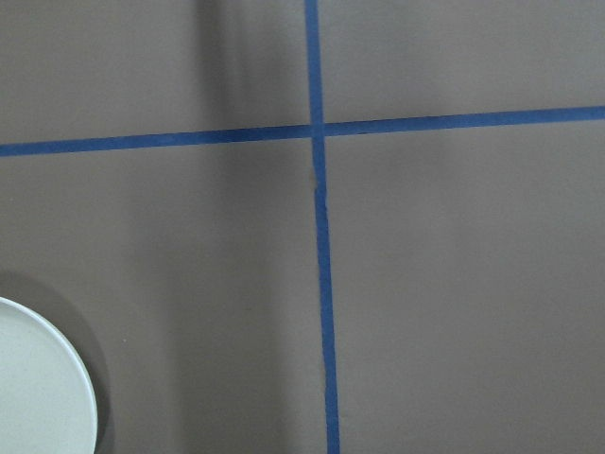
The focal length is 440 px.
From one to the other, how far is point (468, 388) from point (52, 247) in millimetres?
353

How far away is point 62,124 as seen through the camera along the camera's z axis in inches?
13.90

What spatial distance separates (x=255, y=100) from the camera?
1.124 ft

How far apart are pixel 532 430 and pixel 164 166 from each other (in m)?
0.357

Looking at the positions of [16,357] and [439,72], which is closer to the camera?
[439,72]

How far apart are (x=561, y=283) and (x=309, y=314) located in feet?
0.638

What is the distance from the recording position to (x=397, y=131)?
33.7 cm

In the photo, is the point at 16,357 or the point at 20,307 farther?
the point at 16,357

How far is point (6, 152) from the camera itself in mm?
357

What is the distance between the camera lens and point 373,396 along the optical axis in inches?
13.64

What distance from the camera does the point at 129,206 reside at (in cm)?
35.3

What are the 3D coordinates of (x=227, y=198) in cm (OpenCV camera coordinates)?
(-6.1, -2.2, 34.7)

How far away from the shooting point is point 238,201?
1.138 ft

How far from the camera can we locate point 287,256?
34.6 cm

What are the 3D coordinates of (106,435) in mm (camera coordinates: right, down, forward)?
(-165, 175, 364)

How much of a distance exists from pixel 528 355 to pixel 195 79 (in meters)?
0.337

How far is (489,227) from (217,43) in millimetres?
254

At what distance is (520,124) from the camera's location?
1.085ft

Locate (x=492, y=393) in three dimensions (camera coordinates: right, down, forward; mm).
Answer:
(148, 131, 341)
